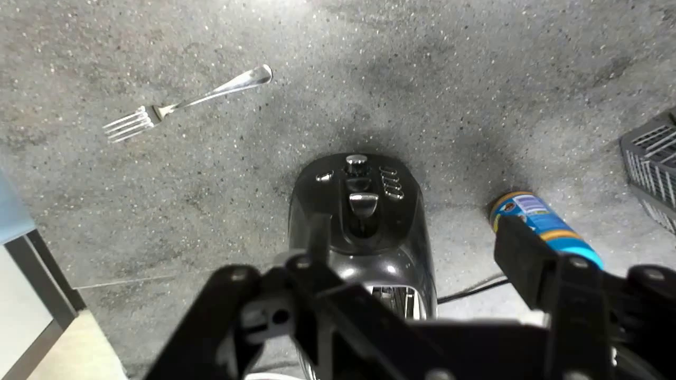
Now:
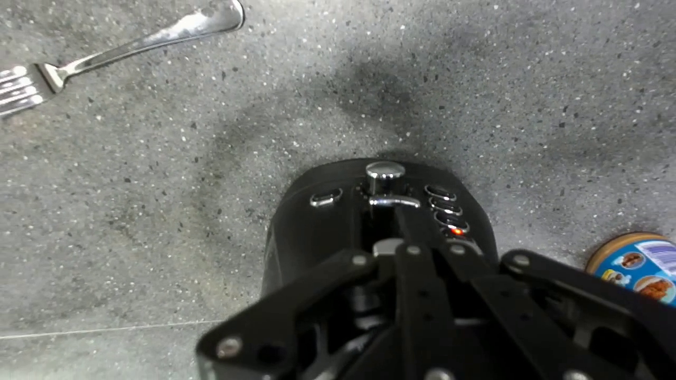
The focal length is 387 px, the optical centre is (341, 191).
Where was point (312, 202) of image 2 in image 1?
[317, 178]
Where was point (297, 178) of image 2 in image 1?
[305, 167]
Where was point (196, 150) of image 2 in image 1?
[242, 152]
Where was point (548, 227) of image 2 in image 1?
[462, 190]
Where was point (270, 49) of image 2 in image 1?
[287, 93]
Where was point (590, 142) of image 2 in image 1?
[479, 137]
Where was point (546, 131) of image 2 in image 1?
[452, 132]
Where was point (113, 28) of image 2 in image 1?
[195, 85]
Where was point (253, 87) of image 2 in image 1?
[277, 114]
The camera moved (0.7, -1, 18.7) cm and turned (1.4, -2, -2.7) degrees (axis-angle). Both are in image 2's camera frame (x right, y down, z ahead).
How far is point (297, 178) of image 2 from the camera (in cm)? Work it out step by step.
Same point in image 1: (305, 167)
Lens distortion: small
Without the rotation = (305, 167) rotated by (-1.4, 2, 2.7) degrees = (320, 175)
Shift in x = 320 - 297 = 23 px
Pixels from centre = 320 - 341 = -21 px
Depth = (focal length * move right - pixels from centre * move ahead) / shift = (387 * 0.7 - (-21) * 18.7) / 23 = (270.9 - (-392.7)) / 23 = 663.6 / 23 = 28.9 cm
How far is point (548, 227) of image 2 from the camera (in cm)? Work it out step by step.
Same point in image 1: (462, 190)
Lens distortion: small
Without the rotation = (462, 190) rotated by (-1.4, 2, 2.7) degrees = (477, 206)
Shift in x = 477 - 548 = -71 px
Pixels from centre = 477 - 341 = 136 px
Depth = (focal length * move right - pixels from centre * move ahead) / shift = (387 * 0.7 - 136 * 18.7) / (-71) = (270.9 - 2543.2) / (-71) = -2272.3 / (-71) = 32.0 cm
